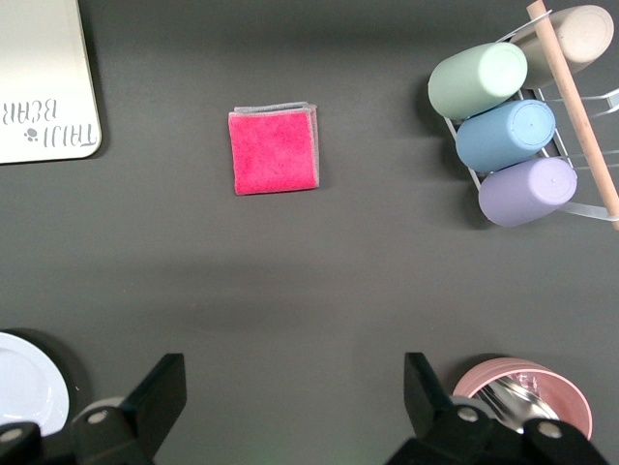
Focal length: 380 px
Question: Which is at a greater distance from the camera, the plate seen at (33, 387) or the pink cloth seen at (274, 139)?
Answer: plate

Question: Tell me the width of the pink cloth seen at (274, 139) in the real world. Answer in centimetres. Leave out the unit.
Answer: 12.2

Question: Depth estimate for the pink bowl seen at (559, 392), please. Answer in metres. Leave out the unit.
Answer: 0.534

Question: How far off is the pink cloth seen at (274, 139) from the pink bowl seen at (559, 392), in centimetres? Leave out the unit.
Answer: 54.6

